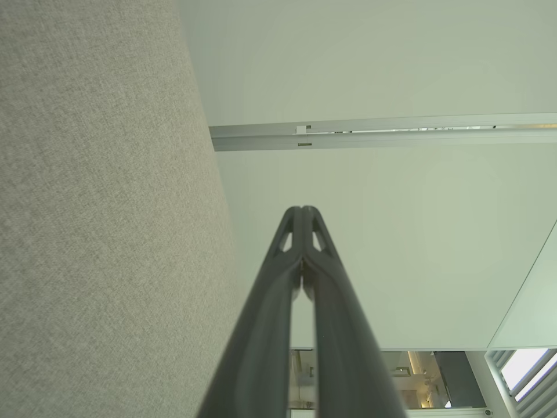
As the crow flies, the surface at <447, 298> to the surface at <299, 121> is 83.7 cm.
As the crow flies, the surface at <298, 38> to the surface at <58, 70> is 51.6 cm.
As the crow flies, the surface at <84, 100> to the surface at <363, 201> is 71.2 cm.
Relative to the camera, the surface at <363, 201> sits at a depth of 78.7 cm.
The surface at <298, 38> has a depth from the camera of 56.2 cm.
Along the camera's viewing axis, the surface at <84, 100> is 17.7 cm out.
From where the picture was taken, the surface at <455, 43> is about 53.5 cm away.
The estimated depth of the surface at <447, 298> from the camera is 98.8 cm.
